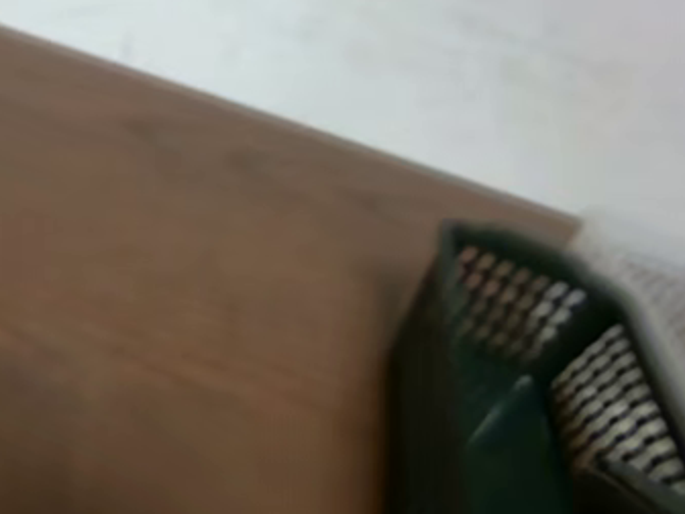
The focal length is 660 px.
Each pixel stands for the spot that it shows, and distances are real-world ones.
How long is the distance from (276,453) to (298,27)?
1.231 ft

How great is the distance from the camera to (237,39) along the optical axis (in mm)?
561

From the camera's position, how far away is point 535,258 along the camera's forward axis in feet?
1.350

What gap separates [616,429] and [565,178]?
1.248 feet

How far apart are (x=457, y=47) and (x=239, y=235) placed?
0.274 m

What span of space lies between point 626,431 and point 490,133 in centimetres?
35.7

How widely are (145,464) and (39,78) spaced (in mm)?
353

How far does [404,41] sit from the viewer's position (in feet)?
1.908

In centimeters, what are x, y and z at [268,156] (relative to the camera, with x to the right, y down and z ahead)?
(-6.4, -8.4, 55.3)

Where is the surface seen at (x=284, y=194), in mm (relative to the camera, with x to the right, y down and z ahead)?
(-47, -48, 517)

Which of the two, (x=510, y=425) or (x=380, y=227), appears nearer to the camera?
(x=510, y=425)

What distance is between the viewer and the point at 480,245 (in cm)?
40.1

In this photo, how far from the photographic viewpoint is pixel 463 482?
24.1 centimetres

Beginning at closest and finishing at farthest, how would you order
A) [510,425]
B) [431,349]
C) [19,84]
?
[431,349], [510,425], [19,84]

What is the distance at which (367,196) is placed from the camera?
1.868ft

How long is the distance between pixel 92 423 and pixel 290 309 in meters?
0.154

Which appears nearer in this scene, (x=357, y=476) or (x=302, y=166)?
(x=357, y=476)

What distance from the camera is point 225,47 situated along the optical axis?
565 mm

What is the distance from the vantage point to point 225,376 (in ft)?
1.146

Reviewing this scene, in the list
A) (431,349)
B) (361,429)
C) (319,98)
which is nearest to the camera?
(431,349)

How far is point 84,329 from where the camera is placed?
0.331 meters

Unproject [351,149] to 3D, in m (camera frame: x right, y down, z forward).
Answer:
(0.006, -0.100, 0.627)

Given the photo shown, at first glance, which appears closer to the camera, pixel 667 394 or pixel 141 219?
pixel 667 394
